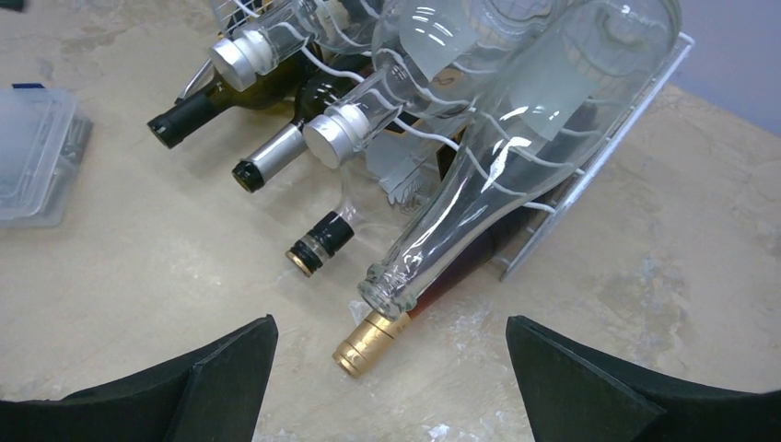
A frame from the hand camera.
- left/right shift for the wine bottle at (x=171, y=126): left 20.1 centimeters
- forward gap from the fingertips along the tool axis to the wine bottle at (x=171, y=126): 24.8 centimeters
